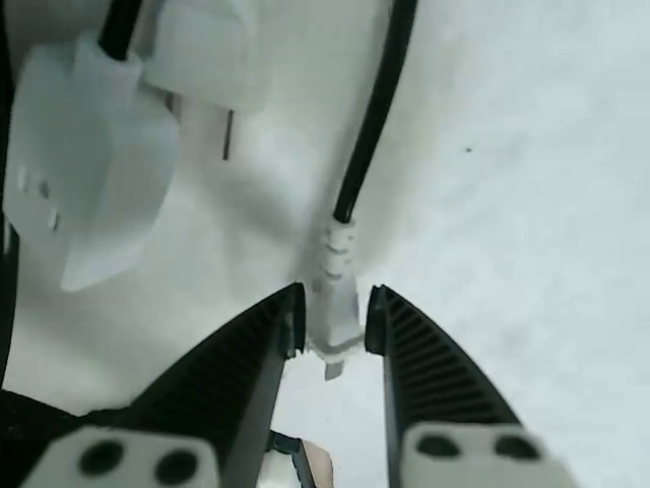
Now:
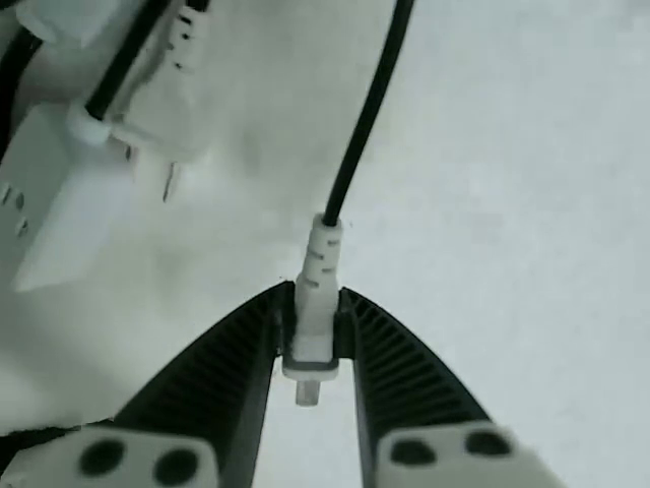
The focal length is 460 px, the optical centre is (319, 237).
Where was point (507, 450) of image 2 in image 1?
on the gripper
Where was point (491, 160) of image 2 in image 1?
out of view
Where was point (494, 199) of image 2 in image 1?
out of view
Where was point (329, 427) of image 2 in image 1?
hidden
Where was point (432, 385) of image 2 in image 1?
on the gripper
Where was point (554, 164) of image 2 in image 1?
out of view
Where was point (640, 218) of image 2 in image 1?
out of view
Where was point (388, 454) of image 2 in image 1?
on the gripper
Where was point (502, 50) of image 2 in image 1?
out of view
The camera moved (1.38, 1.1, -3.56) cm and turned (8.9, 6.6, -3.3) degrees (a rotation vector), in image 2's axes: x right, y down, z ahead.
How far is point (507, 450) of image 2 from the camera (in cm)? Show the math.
Same point in image 1: it moves with the camera, so can't triangulate
Depth by eye ~ 7.5 cm
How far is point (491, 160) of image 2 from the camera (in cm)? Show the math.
Same point in image 1: out of view, so can't triangulate
Depth by eye ~ 13.4 cm
